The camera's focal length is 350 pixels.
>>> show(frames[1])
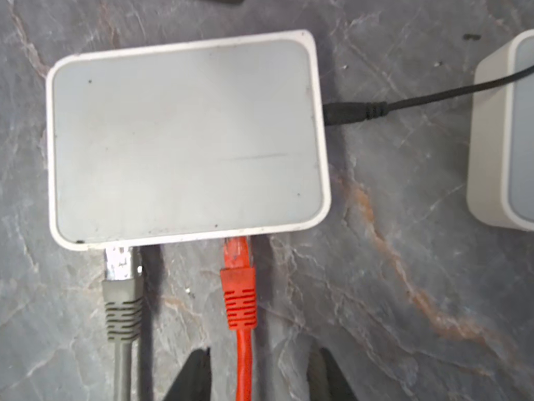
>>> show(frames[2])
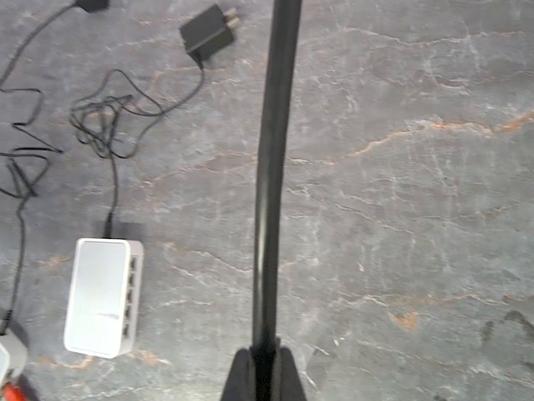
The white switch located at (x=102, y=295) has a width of 7.6 cm.
